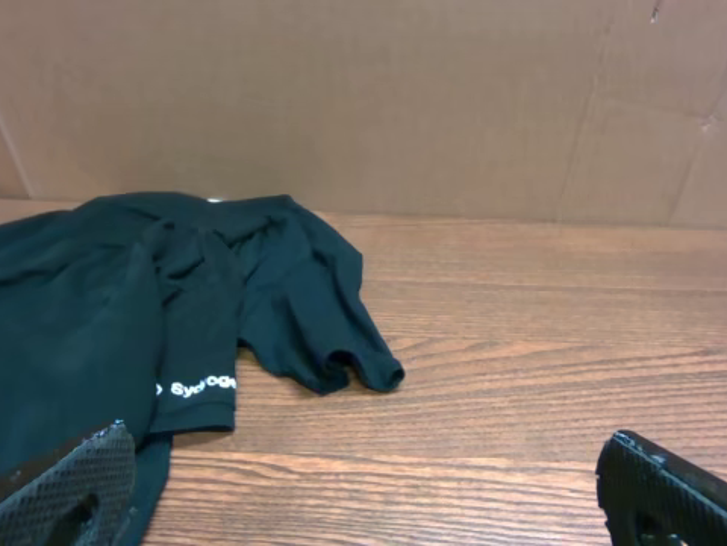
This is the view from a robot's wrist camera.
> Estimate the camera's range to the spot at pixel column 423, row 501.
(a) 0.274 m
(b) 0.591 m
(a) 0.274 m
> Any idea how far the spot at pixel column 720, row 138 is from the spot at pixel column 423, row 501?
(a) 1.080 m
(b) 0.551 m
(b) 0.551 m
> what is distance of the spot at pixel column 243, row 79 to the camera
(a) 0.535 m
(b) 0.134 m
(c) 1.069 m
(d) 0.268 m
(a) 0.535 m
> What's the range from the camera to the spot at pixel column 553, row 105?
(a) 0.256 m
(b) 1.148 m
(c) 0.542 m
(c) 0.542 m
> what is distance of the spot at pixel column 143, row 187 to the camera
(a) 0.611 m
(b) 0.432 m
(a) 0.611 m
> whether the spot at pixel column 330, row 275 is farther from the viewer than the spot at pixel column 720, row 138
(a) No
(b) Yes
(a) No
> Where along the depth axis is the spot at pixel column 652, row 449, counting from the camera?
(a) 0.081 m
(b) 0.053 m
(a) 0.081 m
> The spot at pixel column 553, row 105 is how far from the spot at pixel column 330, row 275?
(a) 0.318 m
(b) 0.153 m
(a) 0.318 m
